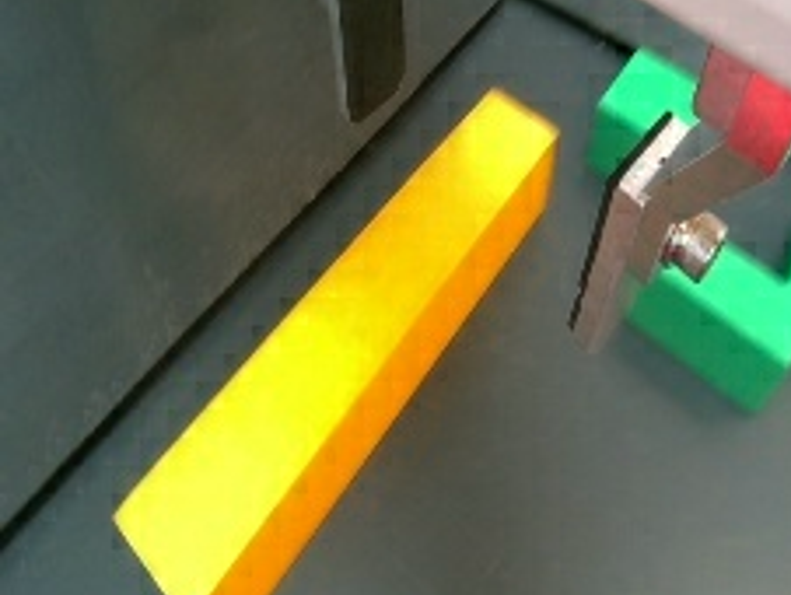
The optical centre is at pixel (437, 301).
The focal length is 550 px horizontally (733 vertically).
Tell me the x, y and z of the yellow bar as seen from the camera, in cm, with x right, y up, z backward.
(-6.4, -4.8, -16.3)
